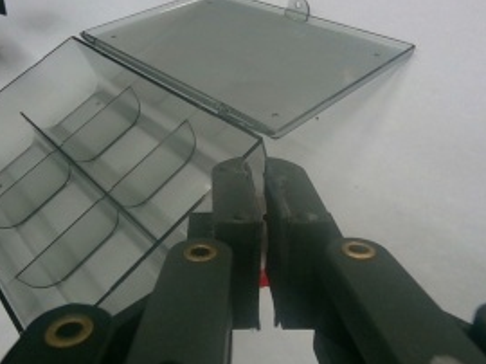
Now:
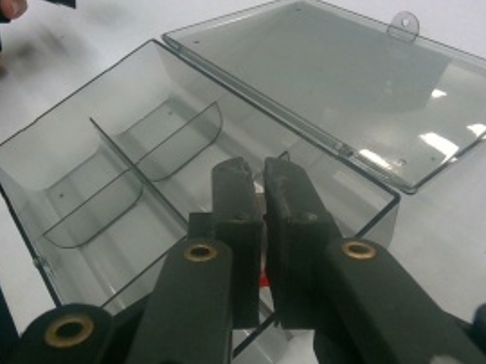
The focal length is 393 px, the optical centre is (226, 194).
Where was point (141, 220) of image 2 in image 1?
[71, 198]
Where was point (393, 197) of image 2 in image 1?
[257, 140]
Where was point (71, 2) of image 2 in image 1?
[1, 10]
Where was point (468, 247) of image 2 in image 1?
[341, 184]
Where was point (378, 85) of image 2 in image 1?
[276, 61]
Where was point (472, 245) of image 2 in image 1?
[344, 182]
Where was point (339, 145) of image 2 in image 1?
[219, 105]
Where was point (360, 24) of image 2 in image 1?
[263, 10]
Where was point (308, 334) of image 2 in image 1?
hidden
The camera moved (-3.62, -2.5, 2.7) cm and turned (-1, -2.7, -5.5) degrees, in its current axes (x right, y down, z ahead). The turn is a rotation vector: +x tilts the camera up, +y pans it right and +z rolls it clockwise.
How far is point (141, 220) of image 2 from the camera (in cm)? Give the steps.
In image 1: (71, 198)
Lens distortion: small
Without the rotation = (71, 198) rotated by (1, 2.7, 5.5) degrees = (93, 177)
Parallax in x = 93 - 141 = -48 px
Pixels from centre = 93 - 226 = -133 px
Depth = (focal length × move right - pixels from centre × move ahead) / parallax = (393 × (-3.62) - (-133) × 2.7) / (-48) = (-1422.66 - (-359.1)) / (-48) = -1063.56 / (-48) = 22.2 cm
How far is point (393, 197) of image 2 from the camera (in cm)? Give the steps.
In image 1: (257, 140)
Lens distortion: small
Without the rotation = (257, 140) rotated by (1, 2.7, 5.5) degrees = (281, 137)
Parallax in x = 281 - 393 = -112 px
Pixels from centre = 281 - 226 = 55 px
Depth = (focal length × move right - pixels from centre × move ahead) / parallax = (393 × (-3.62) - 55 × 2.7) / (-112) = (-1422.66 - 148.5) / (-112) = -1571.16 / (-112) = 14.0 cm
